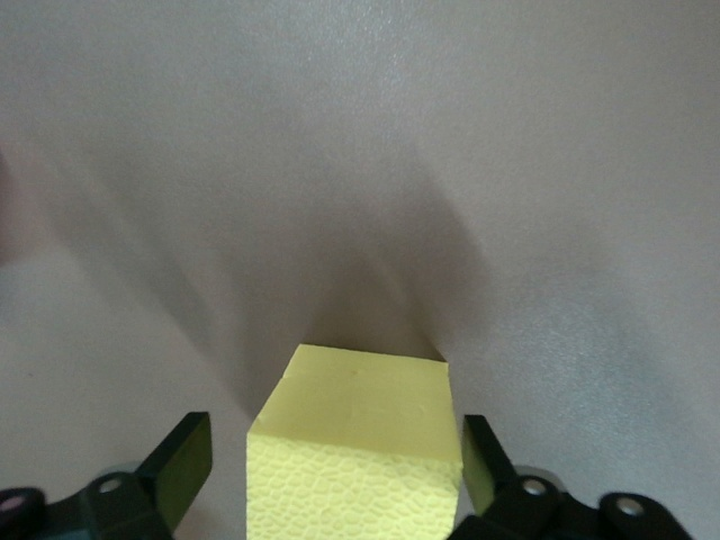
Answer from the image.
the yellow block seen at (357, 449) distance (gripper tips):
4.8 cm
